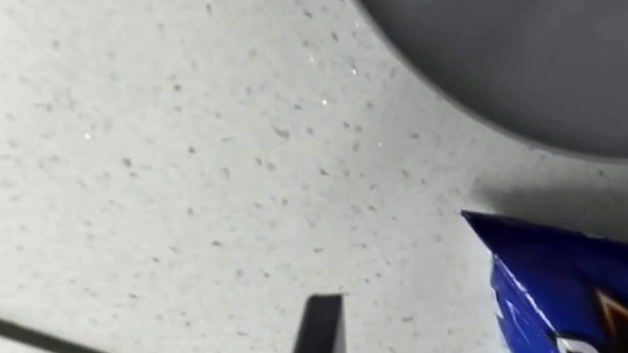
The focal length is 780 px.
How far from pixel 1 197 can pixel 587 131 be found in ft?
0.66

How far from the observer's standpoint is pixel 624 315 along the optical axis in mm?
251

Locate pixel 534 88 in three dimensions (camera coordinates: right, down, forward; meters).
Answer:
(0.076, -0.030, 0.263)

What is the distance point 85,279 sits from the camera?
28.6 centimetres

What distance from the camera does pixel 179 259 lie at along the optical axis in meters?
0.29

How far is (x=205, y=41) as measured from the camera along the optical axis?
0.847ft

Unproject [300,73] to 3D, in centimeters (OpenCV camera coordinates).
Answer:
(-0.4, -3.4, 26.4)

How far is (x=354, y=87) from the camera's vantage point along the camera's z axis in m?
0.27

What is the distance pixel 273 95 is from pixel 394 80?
4.1 cm

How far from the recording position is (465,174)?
28.4 centimetres

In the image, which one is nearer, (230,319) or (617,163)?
(617,163)

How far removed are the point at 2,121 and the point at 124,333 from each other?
0.285 ft

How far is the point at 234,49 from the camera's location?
26.0 cm

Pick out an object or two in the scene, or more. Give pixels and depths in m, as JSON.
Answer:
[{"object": "bag", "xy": [613, 318], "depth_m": 0.251}]

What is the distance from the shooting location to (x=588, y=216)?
295mm

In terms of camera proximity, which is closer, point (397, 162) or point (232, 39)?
point (232, 39)

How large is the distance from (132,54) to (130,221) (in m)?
0.06

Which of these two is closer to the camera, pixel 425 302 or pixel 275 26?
pixel 275 26
